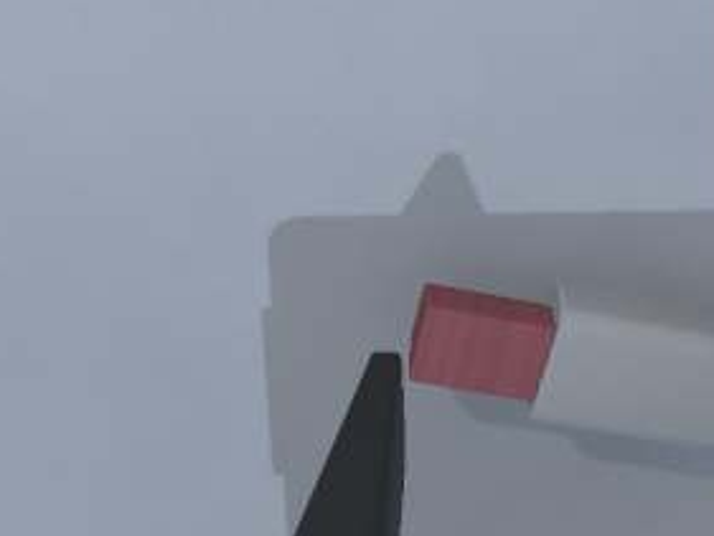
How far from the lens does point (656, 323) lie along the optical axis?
190 millimetres

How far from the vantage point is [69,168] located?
192mm

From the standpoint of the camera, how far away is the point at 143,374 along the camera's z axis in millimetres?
208

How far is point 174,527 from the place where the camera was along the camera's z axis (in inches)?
8.76

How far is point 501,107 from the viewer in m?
0.185

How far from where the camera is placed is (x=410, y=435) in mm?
213

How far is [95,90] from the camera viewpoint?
186 millimetres

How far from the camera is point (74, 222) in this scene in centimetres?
19.6
